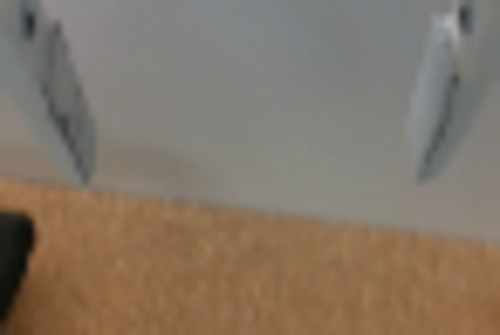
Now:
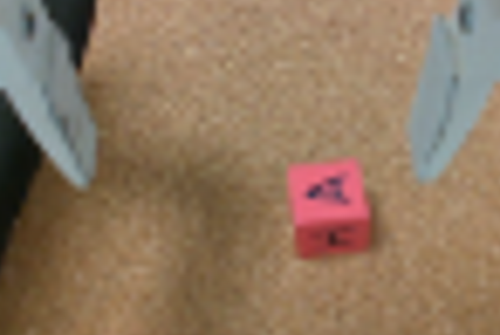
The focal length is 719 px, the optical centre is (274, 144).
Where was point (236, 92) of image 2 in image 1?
[155, 308]
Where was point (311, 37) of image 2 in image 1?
[230, 259]
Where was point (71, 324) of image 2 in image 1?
out of view
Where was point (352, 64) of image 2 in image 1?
[265, 289]
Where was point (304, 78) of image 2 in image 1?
[220, 299]
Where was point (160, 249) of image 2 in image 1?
out of view
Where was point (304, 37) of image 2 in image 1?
[224, 258]
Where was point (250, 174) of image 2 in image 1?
out of view
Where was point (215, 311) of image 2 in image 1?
out of view
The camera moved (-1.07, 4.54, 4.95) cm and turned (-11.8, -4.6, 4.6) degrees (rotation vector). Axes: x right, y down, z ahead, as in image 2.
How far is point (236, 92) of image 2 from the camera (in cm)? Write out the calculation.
Same point in image 1: (155, 308)
Lens distortion: small
Without the rotation = (155, 308) rotated by (11.8, 4.6, -4.6) degrees = (223, 163)
Shift in y = 163 - 92 = 71 px
Pixels from centre = 163 - 144 = 19 px
Depth = (focal length * move down - pixels from centre * move ahead) / shift = (719 * 4.54 - 19 * 4.95) / 71 = (3264.26 - 94.05) / 71 = 3170.21 / 71 = 44.7 cm
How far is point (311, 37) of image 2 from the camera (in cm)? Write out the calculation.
Same point in image 1: (230, 259)
Lens distortion: small
Without the rotation = (230, 259) rotated by (11.8, 4.6, -4.6) degrees = (291, 111)
Shift in y = 111 - 37 = 74 px
Pixels from centre = 111 - 144 = -33 px
Depth = (focal length * move down - pixels from centre * move ahead) / shift = (719 * 4.54 - (-33) * 4.95) / 74 = (3264.26 - (-163.35)) / 74 = 3427.61 / 74 = 46.3 cm
